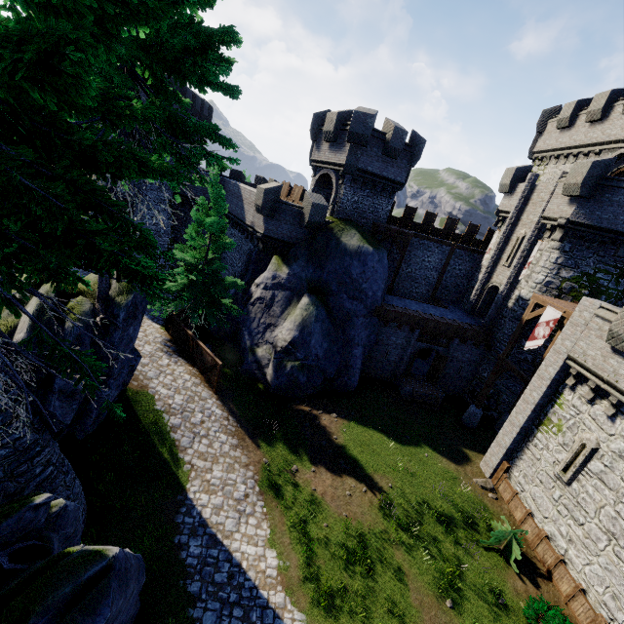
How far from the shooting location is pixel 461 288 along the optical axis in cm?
2895

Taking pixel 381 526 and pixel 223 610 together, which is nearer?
pixel 223 610

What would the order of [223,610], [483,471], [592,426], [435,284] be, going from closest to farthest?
[223,610]
[592,426]
[483,471]
[435,284]

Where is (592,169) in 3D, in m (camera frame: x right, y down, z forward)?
(15.51, -7.90, 17.27)

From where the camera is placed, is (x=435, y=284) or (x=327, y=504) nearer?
(x=327, y=504)

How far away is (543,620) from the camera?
1135 centimetres

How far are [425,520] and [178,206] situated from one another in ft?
108

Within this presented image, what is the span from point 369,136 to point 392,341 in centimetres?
1401

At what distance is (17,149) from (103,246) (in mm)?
1679

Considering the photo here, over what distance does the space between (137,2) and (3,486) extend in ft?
34.8

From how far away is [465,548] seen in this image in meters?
13.5

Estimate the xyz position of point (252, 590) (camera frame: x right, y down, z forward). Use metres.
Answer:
(-1.98, 9.21, 10.33)

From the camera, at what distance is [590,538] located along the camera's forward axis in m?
12.3

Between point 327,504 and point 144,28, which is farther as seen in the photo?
point 327,504

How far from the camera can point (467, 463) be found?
18156 mm

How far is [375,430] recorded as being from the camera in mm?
18781

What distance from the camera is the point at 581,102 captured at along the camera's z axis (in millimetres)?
24672

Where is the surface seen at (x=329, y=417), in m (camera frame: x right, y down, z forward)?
(1.03, 6.37, 18.78)

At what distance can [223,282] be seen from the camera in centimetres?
1967

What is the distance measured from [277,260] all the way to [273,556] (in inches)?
641

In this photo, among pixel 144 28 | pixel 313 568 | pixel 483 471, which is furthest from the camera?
pixel 483 471

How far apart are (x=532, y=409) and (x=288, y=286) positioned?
50.0 ft

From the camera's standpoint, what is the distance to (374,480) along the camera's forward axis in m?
15.5
